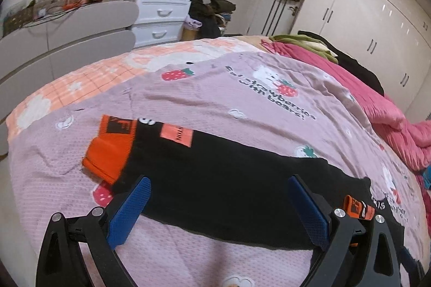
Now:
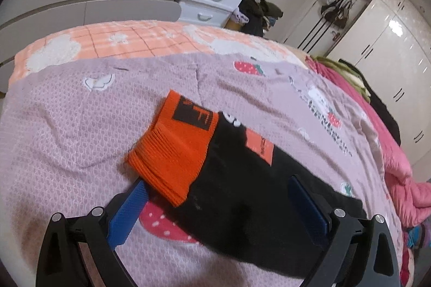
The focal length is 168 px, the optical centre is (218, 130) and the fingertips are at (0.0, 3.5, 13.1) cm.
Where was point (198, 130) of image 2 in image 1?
[123, 135]
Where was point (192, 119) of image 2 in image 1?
[118, 129]
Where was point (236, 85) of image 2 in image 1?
[161, 94]
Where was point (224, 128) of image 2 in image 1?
[141, 129]
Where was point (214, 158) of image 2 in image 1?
[136, 150]
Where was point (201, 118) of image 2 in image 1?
[124, 126]
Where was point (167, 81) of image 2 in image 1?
[108, 108]
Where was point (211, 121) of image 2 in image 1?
[131, 127]
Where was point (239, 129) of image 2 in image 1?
[153, 126]
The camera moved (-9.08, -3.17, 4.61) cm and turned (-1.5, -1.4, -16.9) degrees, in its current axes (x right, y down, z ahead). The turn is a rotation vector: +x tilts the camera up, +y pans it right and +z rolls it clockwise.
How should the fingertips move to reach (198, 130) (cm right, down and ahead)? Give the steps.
Same point in image 1: (123, 135)
Lens distortion: too large to triangulate
Depth by eye: about 13.8 cm
Right of the camera = (x - centre x) * depth / focal length = (198 - 218) * 13.8 / 168 = -1.6 cm
Down from the camera = (y - centre y) * depth / focal length = (130 - 130) * 13.8 / 168 = 0.0 cm
From the fingertips = (right, down, depth) - fingertips = (-1.6, 0.0, 13.8) - (0.0, 3.5, 13.1) = (-1.6, -3.5, 0.7) cm
If I closed now, would that point be between the fingertips? no
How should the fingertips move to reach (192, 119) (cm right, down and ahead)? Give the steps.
Same point in image 1: (118, 129)
Lens distortion: too large to triangulate
Depth by eye: about 13.9 cm
Right of the camera = (x - centre x) * depth / focal length = (192 - 218) * 13.9 / 168 = -2.2 cm
Down from the camera = (y - centre y) * depth / focal length = (119 - 130) * 13.9 / 168 = -0.9 cm
From the fingertips = (right, down, depth) - fingertips = (-2.2, -0.9, 13.9) - (0.0, 3.5, 13.1) = (-2.2, -4.4, 0.8) cm
If I closed now, would that point be between the fingertips? no
